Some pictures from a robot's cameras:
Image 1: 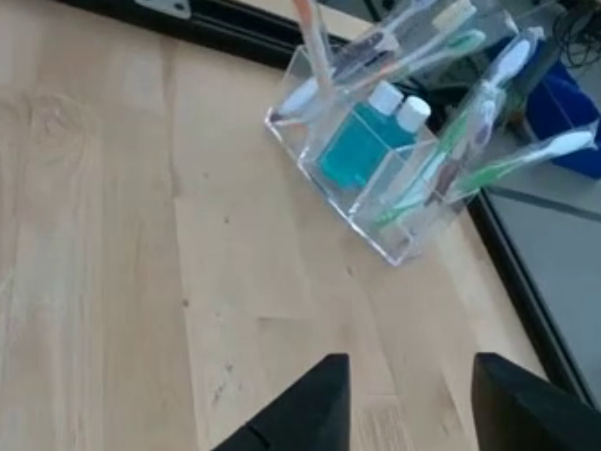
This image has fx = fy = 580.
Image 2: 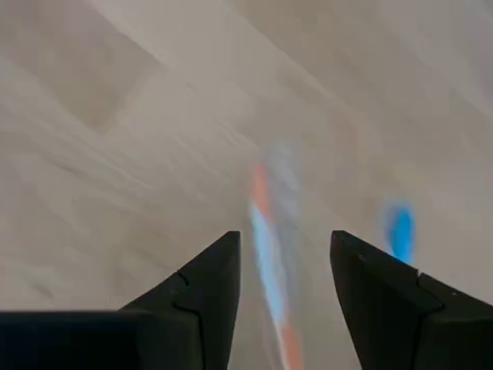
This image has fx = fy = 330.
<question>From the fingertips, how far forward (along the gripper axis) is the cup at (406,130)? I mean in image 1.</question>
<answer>15.3 in</answer>
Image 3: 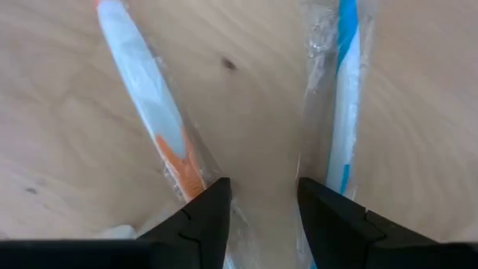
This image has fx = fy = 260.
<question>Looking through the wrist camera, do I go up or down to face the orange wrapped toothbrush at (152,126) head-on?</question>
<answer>Up</answer>
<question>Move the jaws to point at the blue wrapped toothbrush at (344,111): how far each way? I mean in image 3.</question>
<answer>Right by 1.2 in, up by 1.3 in</answer>
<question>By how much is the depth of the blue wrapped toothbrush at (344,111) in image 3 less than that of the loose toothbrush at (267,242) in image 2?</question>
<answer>3.2 in</answer>
